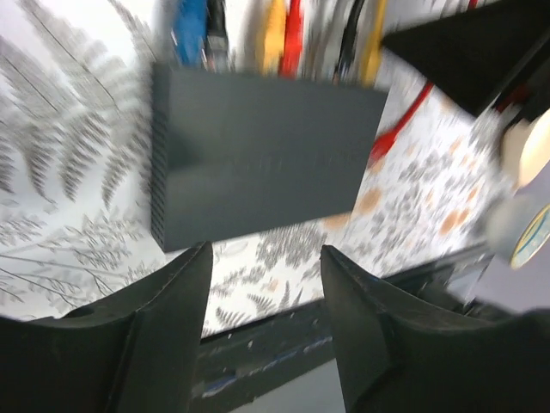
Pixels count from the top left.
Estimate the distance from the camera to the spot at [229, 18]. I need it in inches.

7 inches

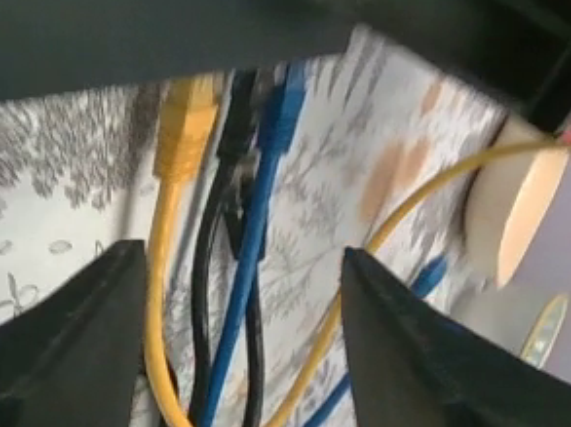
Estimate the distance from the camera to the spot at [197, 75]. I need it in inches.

7 inches

